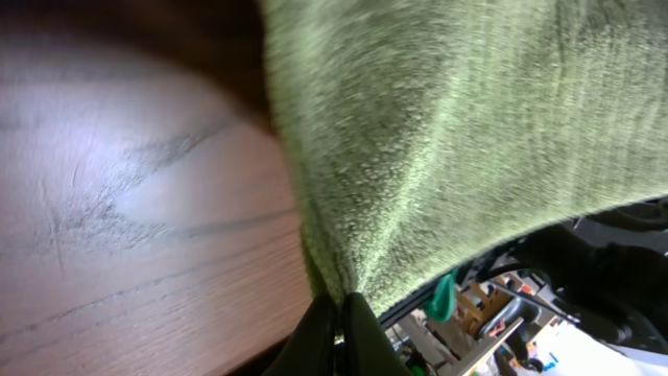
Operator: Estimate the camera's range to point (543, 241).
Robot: 0.356 m
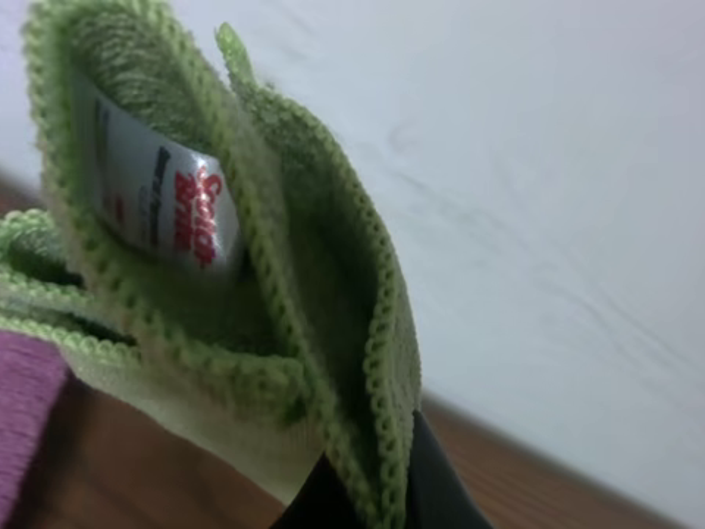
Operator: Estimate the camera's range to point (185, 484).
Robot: 0.279 m
